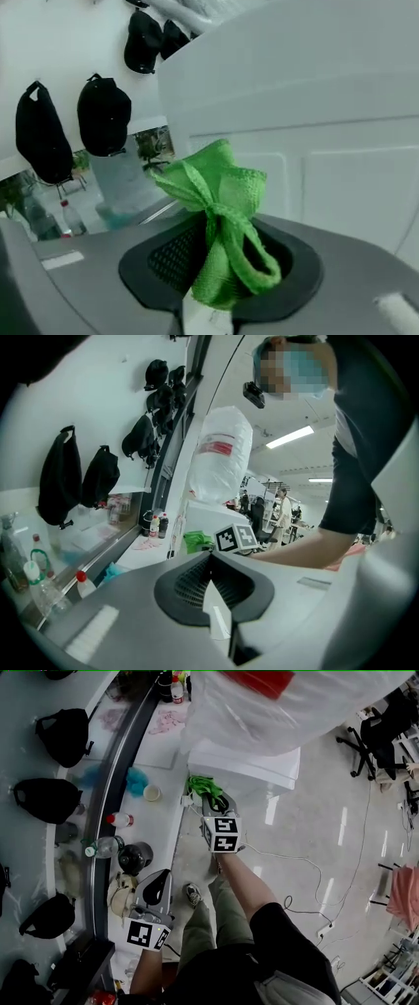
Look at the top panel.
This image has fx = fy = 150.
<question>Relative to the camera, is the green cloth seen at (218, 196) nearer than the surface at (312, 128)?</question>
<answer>no</answer>
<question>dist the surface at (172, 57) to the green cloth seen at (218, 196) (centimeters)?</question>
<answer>11.5 cm</answer>
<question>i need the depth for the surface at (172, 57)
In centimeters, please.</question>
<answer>10.3 cm</answer>
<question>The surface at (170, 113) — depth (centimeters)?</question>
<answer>13.0 cm</answer>
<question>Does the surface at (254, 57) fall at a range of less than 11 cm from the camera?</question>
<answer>yes</answer>
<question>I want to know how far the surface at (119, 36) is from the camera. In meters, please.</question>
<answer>0.382 m</answer>
